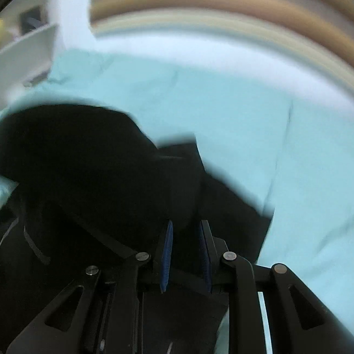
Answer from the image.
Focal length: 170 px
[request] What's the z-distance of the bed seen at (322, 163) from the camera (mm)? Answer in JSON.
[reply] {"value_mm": 332}
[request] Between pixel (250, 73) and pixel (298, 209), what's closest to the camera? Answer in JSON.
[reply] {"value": "pixel (298, 209)"}
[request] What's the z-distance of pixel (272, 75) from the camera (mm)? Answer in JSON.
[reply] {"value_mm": 478}
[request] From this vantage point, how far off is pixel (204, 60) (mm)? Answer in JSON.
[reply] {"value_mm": 556}
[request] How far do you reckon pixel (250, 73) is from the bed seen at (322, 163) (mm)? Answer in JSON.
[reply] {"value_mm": 426}
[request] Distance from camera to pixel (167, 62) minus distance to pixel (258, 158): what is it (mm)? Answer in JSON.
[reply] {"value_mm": 208}
